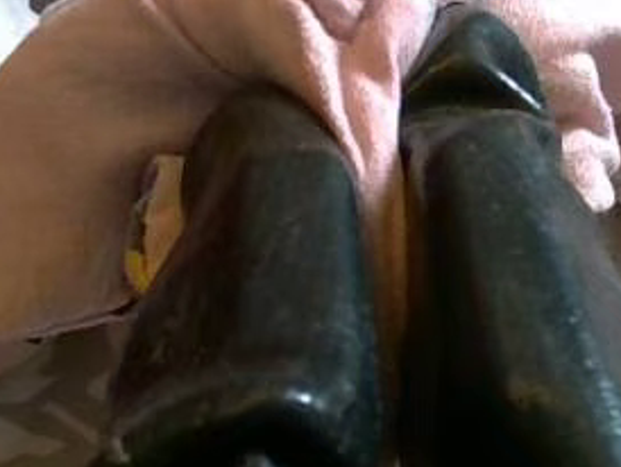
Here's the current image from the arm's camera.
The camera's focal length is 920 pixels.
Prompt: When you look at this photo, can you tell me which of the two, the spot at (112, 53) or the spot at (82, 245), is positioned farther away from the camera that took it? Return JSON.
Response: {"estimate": "spot at (82, 245)"}

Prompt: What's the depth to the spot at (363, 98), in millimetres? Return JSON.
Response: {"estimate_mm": 75}

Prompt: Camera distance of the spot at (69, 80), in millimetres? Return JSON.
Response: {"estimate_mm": 101}

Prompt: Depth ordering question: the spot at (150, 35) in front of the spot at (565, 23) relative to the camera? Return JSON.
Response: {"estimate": true}

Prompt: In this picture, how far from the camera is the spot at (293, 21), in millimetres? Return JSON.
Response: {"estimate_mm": 78}

